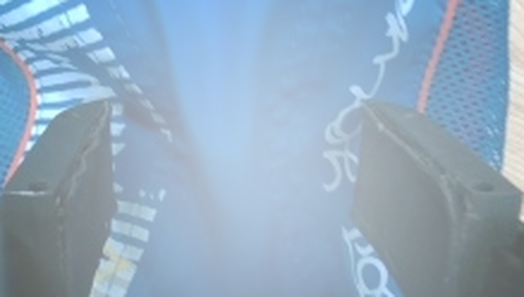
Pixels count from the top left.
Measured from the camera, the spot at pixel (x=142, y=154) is 9 cm away.
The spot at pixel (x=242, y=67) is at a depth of 10 cm.
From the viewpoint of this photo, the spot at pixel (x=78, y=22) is 9 cm away.
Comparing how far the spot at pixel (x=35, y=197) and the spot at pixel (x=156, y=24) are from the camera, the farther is the spot at pixel (x=156, y=24).
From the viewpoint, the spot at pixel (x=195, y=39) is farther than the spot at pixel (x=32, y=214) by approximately 3 cm.
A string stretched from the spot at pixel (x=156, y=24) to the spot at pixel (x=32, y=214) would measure 4 cm.
